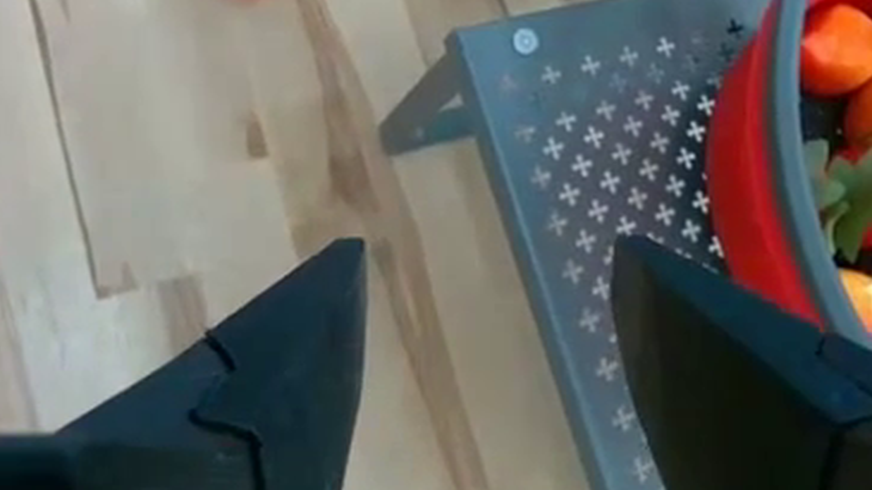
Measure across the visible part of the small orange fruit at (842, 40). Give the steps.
Physical span ~ 3.0 cm
Edges: (842, 5), (842, 94)
Span in pixels = 94 - 5 = 89 px
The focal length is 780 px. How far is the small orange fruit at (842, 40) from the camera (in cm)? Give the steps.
Depth = focal length * physical span / span in pixels = 780 * 3.0 / 89 = 26.3 cm
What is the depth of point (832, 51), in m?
0.261
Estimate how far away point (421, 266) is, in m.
0.377
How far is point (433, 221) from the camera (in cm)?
38.4
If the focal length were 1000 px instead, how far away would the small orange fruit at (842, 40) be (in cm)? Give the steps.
Depth = focal length * physical span / span in pixels = 1000 * 3.0 / 89 = 33.7 cm
